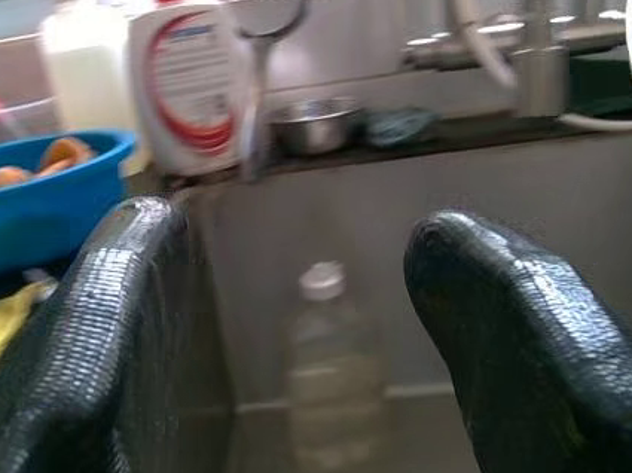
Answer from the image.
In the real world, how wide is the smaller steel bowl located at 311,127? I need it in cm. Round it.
Somewhere near 7 centimeters.
